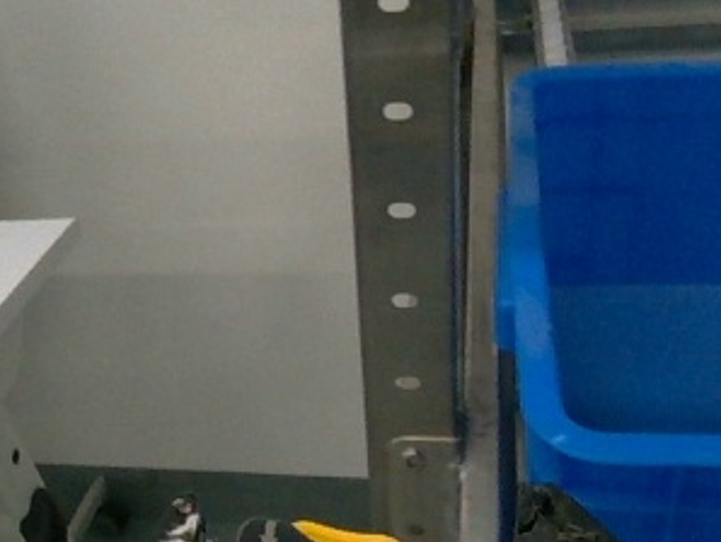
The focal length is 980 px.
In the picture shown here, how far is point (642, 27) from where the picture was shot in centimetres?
115.0

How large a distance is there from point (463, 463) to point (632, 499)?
190 mm

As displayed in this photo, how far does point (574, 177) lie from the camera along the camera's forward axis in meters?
0.620

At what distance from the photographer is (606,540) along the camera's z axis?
8.7 cm

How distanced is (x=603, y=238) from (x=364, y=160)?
236mm

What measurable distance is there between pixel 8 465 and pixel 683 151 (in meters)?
0.707

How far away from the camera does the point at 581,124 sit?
23.65 inches

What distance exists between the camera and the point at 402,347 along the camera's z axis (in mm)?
513

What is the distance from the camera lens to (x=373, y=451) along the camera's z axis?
1.814ft

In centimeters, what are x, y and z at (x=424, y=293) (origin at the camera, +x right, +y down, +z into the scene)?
(3.1, 1.2, 49.8)

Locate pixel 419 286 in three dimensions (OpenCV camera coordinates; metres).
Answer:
(0.029, 0.008, 0.496)

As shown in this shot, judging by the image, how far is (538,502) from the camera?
0.096 m

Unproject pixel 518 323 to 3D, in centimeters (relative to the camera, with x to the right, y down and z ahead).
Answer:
(6.5, 2.2, 41.0)

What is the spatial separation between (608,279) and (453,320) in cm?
19.4

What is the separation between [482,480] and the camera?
1.733 ft

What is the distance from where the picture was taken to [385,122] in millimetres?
454
